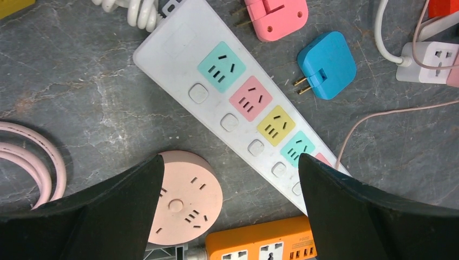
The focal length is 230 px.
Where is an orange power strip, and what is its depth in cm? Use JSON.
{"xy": [276, 240], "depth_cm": 29.8}
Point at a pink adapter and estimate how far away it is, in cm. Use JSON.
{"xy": [277, 15], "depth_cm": 22.5}
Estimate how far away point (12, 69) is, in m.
0.192
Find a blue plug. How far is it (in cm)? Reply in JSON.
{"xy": [326, 59], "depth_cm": 25.5}
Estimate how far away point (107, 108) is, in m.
0.222
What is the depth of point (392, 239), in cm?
6.3
